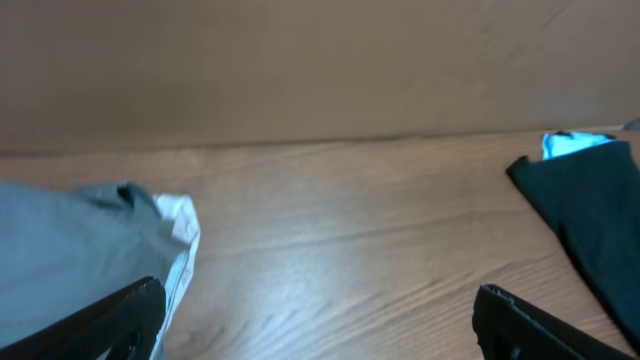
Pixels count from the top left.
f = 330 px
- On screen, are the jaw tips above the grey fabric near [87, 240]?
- No.
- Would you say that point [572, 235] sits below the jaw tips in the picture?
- No.
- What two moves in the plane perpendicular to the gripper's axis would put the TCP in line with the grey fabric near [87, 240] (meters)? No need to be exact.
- 0.23 m left / 0.12 m down.
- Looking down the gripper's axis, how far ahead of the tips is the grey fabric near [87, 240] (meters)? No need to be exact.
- Approximately 0.19 m.
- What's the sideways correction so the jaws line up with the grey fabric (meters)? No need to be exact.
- 0.23 m left.
